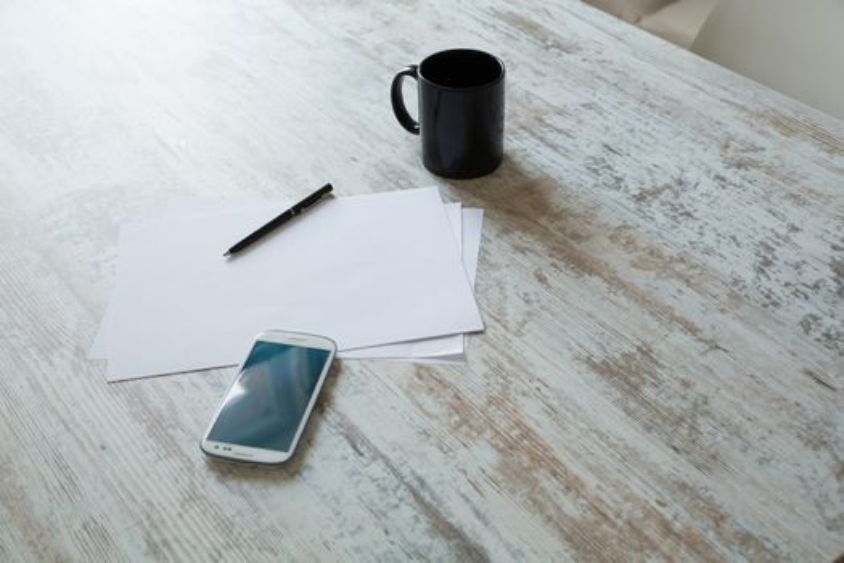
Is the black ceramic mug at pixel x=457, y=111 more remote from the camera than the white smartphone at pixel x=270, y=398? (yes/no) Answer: Yes
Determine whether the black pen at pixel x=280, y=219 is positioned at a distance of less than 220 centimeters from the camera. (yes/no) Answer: Yes
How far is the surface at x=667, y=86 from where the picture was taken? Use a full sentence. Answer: The distance from the camera to the surface at x=667, y=86 is 113.6 centimeters.
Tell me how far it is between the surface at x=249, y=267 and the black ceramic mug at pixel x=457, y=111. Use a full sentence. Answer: The direct distance between the surface at x=249, y=267 and the black ceramic mug at pixel x=457, y=111 works out to 22.2 centimeters.
